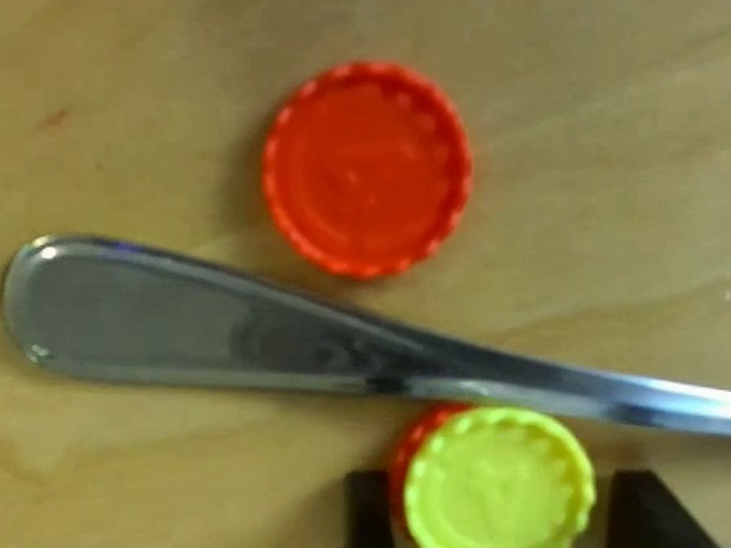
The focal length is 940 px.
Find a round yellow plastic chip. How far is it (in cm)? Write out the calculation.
Location: (501, 494)
Endpoints: (388, 493), (595, 493)
Size in pixels = 595 − 388 = 207 px
Actual size ≈ 3.5 cm
Depth = focal length × actual size ÷ size in pixels = 940 × 3.5 ÷ 207 = 15.9 cm
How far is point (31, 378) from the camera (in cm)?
15.9
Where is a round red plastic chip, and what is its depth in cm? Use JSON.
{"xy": [410, 443], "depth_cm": 16.1}
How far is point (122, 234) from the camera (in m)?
0.15
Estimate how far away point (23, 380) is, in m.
0.16
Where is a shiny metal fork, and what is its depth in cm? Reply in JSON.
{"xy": [574, 388], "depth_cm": 15.4}
